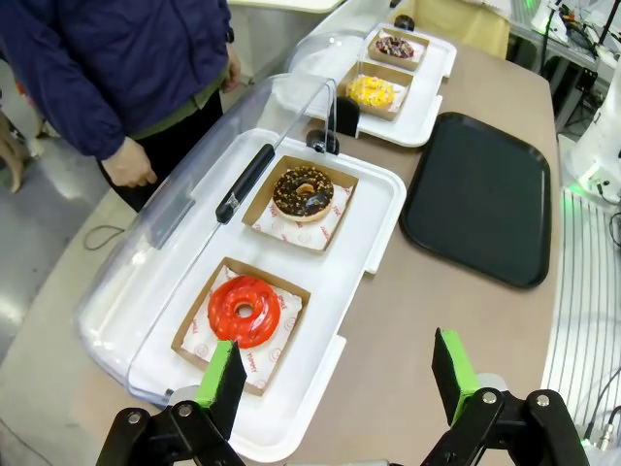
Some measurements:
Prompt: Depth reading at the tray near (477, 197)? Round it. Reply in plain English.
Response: Looks like 22 in.

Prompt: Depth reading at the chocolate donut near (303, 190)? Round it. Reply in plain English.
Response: Looks like 21 in.

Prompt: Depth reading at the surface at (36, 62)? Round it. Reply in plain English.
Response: Looks like 15 in.

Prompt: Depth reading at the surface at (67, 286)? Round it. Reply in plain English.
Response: Looks like 57 in.

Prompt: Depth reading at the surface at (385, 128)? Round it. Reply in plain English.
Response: Looks like 25 in.

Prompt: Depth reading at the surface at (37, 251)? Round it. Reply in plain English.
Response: Looks like 61 in.

